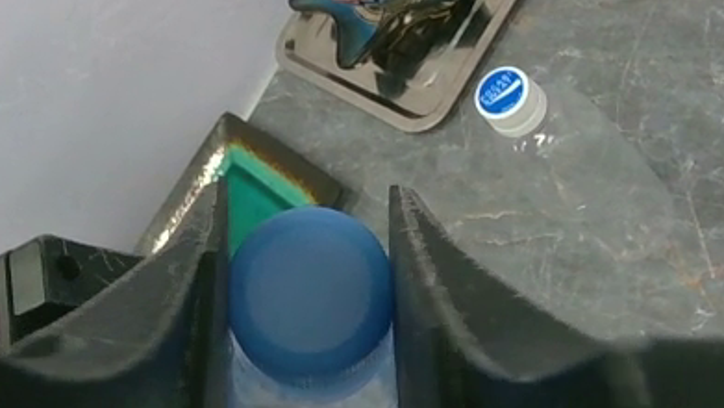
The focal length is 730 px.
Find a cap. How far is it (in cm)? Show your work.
Pixel: (510, 101)
Edges: (485, 75), (536, 126)
Apparent size = √((536 − 485)² + (126 − 75)²) = 72 px
Physical size ≈ 3.6 cm
Depth = focal length × physical size / apparent size = 730 × 3.6 / 72 = 36.5 cm
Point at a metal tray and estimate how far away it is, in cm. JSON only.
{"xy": [411, 86], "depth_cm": 67.9}
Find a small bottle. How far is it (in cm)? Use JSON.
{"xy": [313, 382], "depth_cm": 12.7}
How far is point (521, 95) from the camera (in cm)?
35.4
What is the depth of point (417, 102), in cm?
66.6
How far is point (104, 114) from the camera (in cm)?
76.8
